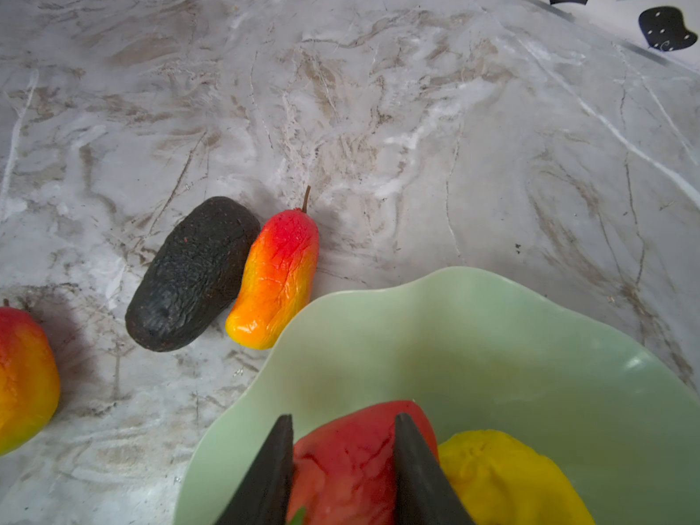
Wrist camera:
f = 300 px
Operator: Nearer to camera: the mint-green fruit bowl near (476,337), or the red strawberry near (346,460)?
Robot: the red strawberry
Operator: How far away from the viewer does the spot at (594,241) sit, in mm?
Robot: about 211 millimeters
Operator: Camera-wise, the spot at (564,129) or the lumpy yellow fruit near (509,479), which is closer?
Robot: the lumpy yellow fruit near (509,479)
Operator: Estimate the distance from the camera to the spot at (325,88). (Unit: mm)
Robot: about 253 millimeters
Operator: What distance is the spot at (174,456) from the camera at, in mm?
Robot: about 172 millimeters
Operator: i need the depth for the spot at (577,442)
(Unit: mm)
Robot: about 149 millimeters
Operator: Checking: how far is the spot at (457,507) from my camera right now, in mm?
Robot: about 62 millimeters
